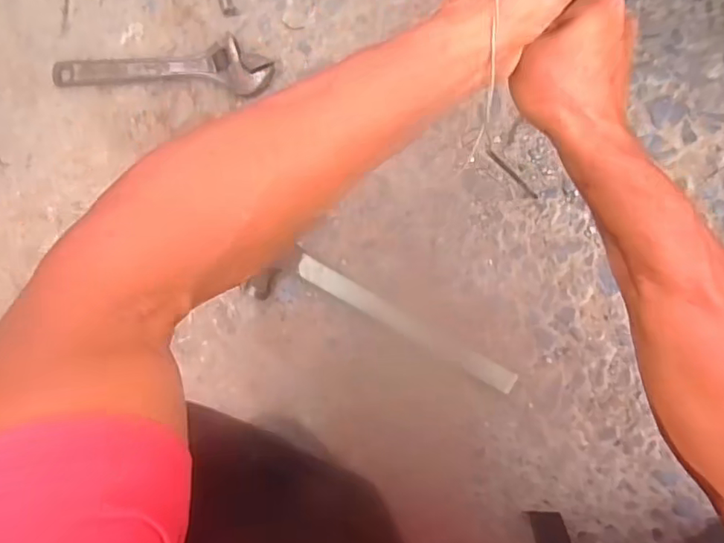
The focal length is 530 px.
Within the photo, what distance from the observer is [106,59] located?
2.286ft

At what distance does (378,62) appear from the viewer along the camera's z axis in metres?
0.28

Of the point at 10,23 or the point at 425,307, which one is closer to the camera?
the point at 425,307

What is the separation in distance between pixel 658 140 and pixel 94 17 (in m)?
0.72

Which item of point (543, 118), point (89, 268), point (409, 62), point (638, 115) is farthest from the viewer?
point (638, 115)

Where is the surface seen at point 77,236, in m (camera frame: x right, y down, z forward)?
(-0.134, -0.016, 0.252)

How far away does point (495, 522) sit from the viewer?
62.6 cm

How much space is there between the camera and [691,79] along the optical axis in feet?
1.87

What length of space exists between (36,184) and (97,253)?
0.58 metres

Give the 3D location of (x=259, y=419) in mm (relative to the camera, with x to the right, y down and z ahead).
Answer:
(-126, 182, 651)

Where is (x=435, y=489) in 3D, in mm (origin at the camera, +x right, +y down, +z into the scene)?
(85, 251, 600)

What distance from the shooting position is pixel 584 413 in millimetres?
594

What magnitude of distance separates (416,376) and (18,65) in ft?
2.20

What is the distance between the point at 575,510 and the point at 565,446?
7.9cm

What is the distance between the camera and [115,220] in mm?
252

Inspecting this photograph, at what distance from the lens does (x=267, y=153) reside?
0.27m

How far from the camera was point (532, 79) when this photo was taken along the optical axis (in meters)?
0.33

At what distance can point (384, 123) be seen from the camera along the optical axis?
29.1 cm

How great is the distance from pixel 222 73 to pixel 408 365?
1.388 ft

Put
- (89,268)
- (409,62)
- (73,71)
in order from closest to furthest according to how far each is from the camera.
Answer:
(89,268)
(409,62)
(73,71)

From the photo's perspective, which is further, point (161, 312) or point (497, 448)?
point (497, 448)

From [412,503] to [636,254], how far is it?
419 mm

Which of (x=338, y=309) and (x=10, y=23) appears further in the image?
(x=10, y=23)
